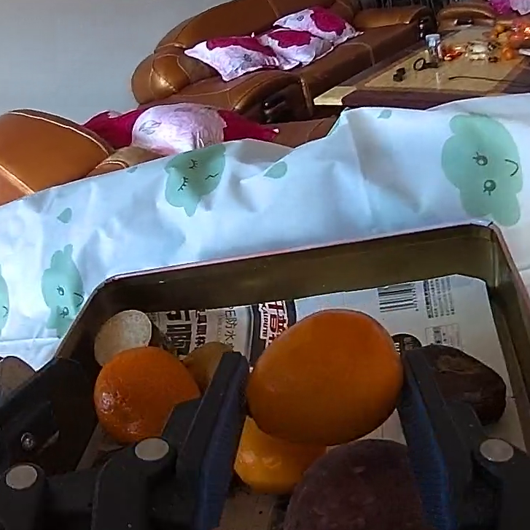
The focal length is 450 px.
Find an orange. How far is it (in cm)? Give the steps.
Location: (326, 383)
Edge pixels: (249, 377), (402, 377)
Span in the image = 402 − 249 = 153 px
Real span ≈ 3.7 cm
Depth = focal length × real span ÷ span in the image = 450 × 3.7 ÷ 153 = 10.9 cm
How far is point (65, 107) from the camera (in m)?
2.13
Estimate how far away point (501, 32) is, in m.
1.75
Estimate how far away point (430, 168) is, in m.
0.23
